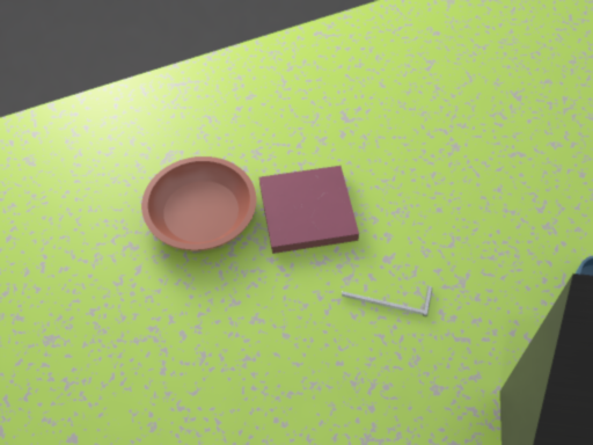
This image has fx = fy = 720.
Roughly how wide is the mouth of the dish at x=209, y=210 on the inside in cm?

7.4

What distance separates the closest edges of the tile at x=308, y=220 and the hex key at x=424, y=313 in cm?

4.0

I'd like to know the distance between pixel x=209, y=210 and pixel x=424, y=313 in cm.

17.4

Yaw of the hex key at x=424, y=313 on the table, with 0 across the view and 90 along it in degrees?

15

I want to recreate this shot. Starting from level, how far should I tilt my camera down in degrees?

56

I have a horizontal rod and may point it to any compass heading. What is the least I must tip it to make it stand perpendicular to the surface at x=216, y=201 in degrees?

90

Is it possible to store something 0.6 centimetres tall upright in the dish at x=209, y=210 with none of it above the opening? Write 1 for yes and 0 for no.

1

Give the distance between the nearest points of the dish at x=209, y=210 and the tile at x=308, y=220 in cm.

0.6

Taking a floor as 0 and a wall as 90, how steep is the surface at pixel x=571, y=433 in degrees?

56

